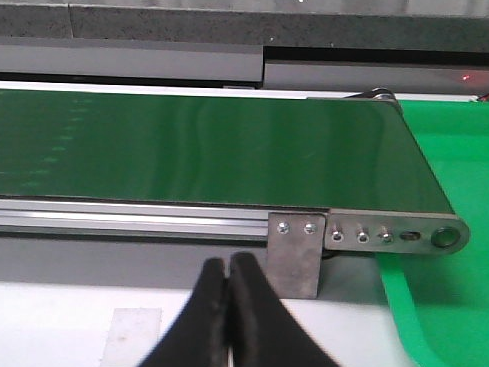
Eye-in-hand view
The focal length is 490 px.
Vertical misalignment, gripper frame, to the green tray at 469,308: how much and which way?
Down by 12.8 centimeters.
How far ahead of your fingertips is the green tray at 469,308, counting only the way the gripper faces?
Roughly 16.4 centimeters.
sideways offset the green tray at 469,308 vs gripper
Right by 15.0 centimeters.
